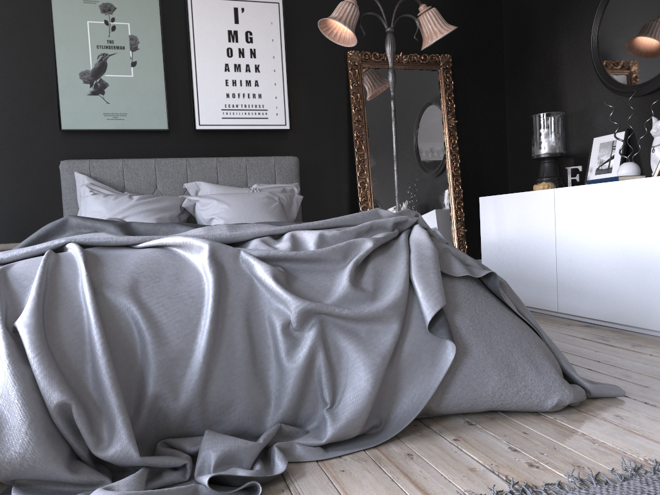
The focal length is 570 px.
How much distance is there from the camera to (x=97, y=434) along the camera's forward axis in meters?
1.59

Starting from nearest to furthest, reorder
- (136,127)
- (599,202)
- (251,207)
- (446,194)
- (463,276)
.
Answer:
(463,276), (599,202), (251,207), (136,127), (446,194)

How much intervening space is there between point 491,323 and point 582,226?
1.86 meters

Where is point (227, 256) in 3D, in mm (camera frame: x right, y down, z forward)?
(-363, -10, 2017)

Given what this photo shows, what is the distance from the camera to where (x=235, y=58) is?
4570 mm

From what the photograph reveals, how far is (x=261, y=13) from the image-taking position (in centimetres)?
462

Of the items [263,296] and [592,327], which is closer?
[263,296]

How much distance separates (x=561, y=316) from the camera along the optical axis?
13.0 feet

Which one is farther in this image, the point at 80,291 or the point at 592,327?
the point at 592,327

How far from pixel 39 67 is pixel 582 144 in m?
4.15

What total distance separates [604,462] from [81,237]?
2.00 metres

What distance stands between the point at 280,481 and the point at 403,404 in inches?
21.0

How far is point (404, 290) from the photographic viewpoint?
2.04m

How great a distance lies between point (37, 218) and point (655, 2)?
14.9 ft

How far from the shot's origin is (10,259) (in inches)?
81.6

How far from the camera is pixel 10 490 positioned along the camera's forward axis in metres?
1.61

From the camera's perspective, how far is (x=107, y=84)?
4300mm

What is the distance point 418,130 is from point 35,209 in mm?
3165

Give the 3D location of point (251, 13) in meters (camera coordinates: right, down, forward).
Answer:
(-0.63, -1.97, 4.59)

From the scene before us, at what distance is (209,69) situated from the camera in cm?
452

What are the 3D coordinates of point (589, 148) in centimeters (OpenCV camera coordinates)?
(200, -85, 440)

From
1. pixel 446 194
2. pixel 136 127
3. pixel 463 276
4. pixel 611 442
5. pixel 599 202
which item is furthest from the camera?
pixel 446 194

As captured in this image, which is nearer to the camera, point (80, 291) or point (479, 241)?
point (80, 291)
